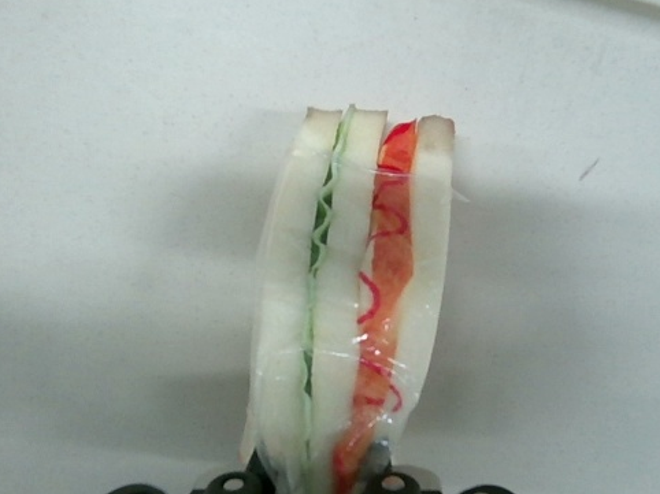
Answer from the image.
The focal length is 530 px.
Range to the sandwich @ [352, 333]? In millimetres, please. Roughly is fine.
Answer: 124 mm
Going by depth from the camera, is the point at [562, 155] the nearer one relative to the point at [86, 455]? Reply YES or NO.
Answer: YES
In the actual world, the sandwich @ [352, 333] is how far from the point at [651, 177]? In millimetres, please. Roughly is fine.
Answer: 140 mm
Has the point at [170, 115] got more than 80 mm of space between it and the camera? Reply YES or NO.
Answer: YES
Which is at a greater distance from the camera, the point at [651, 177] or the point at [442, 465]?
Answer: The point at [442, 465]
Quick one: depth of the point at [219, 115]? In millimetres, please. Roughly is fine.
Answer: 187 mm
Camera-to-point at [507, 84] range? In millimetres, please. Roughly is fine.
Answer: 184 mm
